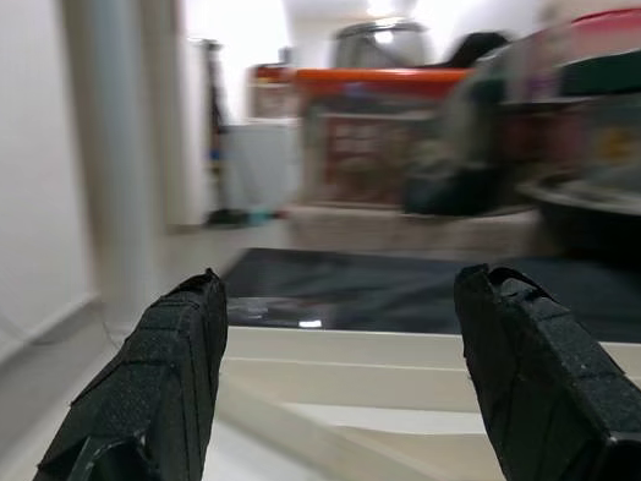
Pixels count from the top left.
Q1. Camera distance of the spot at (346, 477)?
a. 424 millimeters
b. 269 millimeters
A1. b.

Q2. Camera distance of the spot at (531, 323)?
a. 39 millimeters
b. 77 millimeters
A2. b.

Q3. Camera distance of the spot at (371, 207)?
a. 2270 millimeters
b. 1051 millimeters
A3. b.

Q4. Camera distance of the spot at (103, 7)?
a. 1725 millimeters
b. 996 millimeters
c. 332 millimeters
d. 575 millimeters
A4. c.

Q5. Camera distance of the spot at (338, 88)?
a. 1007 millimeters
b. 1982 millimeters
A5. a.

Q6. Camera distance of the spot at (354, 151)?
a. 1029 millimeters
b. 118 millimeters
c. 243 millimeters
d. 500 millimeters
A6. a.

